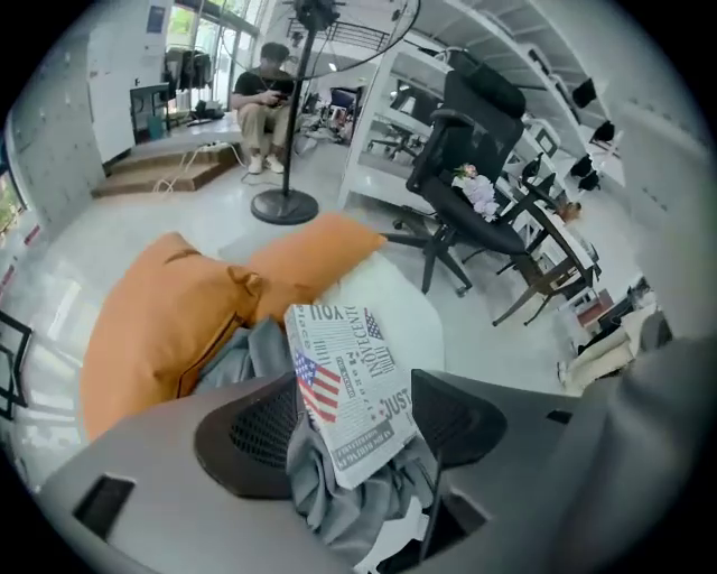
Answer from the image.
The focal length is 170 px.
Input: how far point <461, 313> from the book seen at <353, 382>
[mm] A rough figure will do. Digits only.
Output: 883
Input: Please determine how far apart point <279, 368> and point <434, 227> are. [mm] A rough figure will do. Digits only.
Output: 1488
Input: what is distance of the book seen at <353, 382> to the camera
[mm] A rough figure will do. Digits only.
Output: 229
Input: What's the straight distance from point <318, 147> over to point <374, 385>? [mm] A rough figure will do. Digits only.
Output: 1763
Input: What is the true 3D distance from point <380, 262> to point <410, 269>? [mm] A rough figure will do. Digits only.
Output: 581
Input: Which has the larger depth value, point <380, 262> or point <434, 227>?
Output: point <434, 227>
